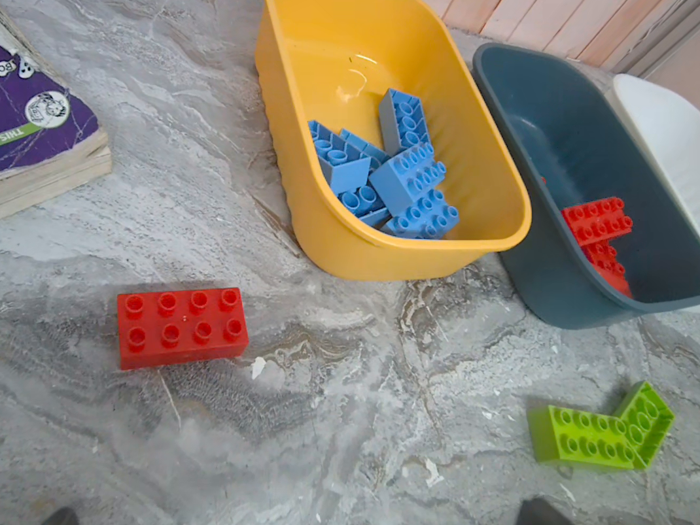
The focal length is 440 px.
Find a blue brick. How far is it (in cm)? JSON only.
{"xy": [401, 116], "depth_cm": 36.7}
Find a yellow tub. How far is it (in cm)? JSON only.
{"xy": [353, 40], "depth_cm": 40.0}
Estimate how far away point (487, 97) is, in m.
0.35
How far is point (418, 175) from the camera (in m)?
0.30
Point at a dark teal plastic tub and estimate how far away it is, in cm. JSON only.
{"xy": [567, 138], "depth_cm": 44.9}
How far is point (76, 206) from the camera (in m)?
0.25
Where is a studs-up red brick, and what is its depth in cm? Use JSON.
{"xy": [183, 325], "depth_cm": 22.7}
